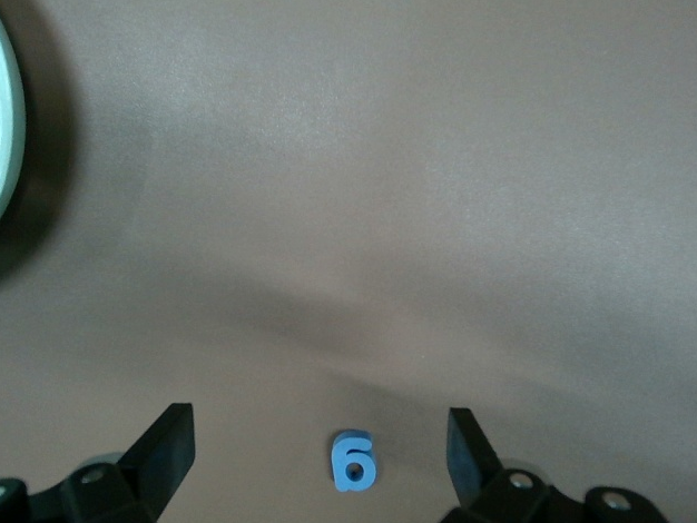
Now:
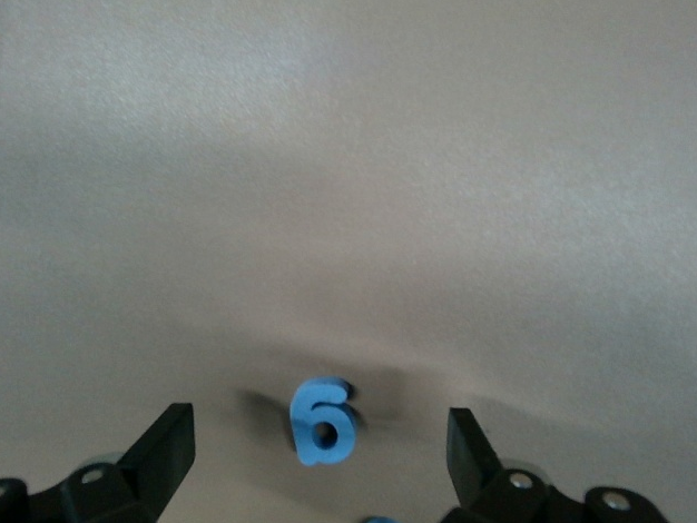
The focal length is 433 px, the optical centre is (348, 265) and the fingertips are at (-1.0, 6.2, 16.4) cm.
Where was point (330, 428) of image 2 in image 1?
[358, 466]
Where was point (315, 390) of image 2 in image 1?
[349, 441]
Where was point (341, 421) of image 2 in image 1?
[366, 461]
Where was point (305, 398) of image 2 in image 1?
[342, 446]
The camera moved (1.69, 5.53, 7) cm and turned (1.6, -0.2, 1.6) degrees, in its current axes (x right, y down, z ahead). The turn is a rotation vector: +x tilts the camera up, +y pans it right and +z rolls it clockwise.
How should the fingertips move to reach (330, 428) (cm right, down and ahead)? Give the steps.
In image 1: (358, 466)
Lens distortion: small
With the camera's turn undone = (358, 466) rotated by (-1.6, 0.2, -1.6) degrees = (366, 481)
Shift in y = 481 - 428 = 53 px
Pixels from centre = 481 - 265 = 216 px
Depth = (focal length * move down - pixels from centre * move ahead) / shift = (433 * 5.53 - 216 * 7) / 53 = (2394.49 - 1512) / 53 = 882.49 / 53 = 16.7 cm
Right of the camera = (x - centre x) * depth / focal length = (330 - 348) * 16.7 / 433 = -0.7 cm
Down from the camera = (y - centre y) * depth / focal length = (428 - 265) * 16.7 / 433 = 6.3 cm
Offset = (right, down, depth) - fingertips = (-0.7, 6.3, 16.7) - (-1.0, 6.2, 16.4) = (0.3, 0.1, 0.3) cm
Between the fingers? yes
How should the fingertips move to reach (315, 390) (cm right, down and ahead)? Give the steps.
In image 1: (349, 441)
Lens distortion: small
With the camera's turn undone = (349, 441) rotated by (-1.6, 0.2, -1.6) degrees = (356, 455)
Shift in y = 455 - 390 = 65 px
Pixels from centre = 455 - 265 = 190 px
Depth = (focal length * move down - pixels from centre * move ahead) / shift = (433 * 5.53 - 190 * 7) / 65 = (2394.49 - 1330) / 65 = 1064.49 / 65 = 16.4 cm
Right of the camera = (x - centre x) * depth / focal length = (315 - 348) * 16.4 / 433 = -1.2 cm
Down from the camera = (y - centre y) * depth / focal length = (390 - 265) * 16.4 / 433 = 4.7 cm
Offset = (right, down, depth) - fingertips = (-1.2, 4.7, 16.4) - (-1.0, 6.2, 16.4) = (-0.2, -1.5, 0.0) cm
Between the fingers? maybe
